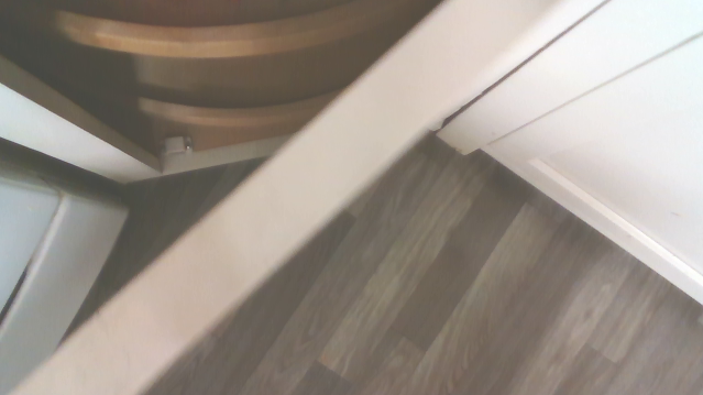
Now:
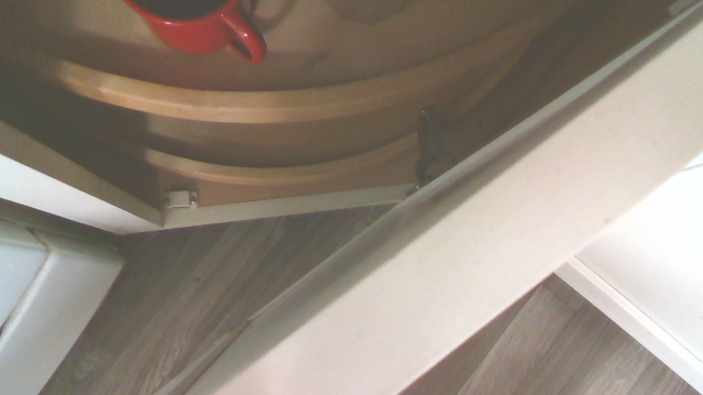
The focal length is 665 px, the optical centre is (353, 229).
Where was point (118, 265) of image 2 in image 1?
[123, 213]
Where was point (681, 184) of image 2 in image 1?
[638, 82]
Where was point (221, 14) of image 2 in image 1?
out of view
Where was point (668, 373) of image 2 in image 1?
[651, 276]
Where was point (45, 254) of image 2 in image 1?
[58, 199]
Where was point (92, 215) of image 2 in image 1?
[98, 160]
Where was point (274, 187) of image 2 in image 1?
[265, 127]
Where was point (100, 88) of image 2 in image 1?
[96, 33]
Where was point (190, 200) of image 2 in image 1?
[186, 145]
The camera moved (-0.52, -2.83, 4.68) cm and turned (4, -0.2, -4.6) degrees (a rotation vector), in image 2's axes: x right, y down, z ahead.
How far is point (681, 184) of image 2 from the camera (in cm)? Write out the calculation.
In image 1: (638, 82)
Lens distortion: small
Without the rotation = (638, 82) rotated by (-4, 0.2, 4.6) degrees = (646, 153)
Parallax in x = 646 − 681 = -35 px
Pixels from centre = 646 − 353 = 293 px
Depth = (focal length × move right − pixels from centre × move ahead) ÷ parallax = (665 × (-0.52) − 293 × 4.68) ÷ (-35) = (-345.8 − 1371.24) ÷ (-35) = -1717.04 ÷ (-35) = 49.1 cm
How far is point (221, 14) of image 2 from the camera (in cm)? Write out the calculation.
In image 1: out of view, so can't triangulate
Estimated depth ≈ 41.4 cm
